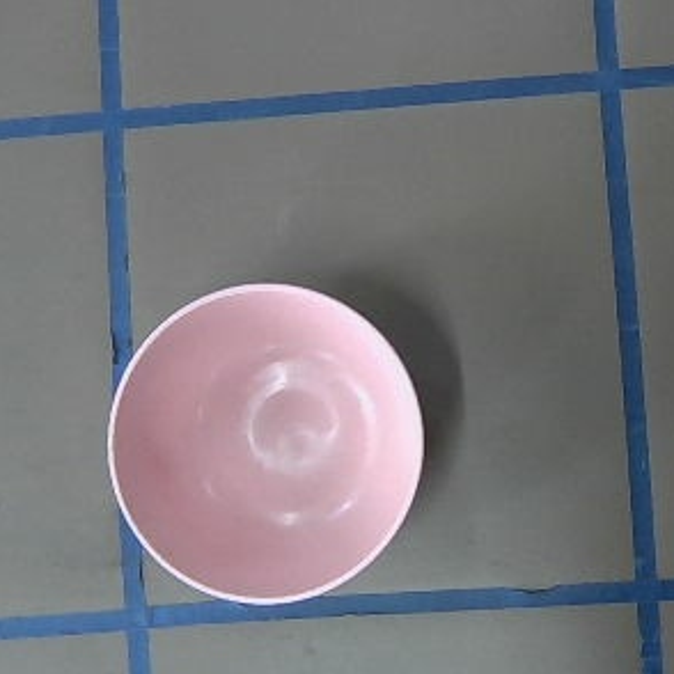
the pink bowl physical width: 135 millimetres
depth of the pink bowl: 496 millimetres
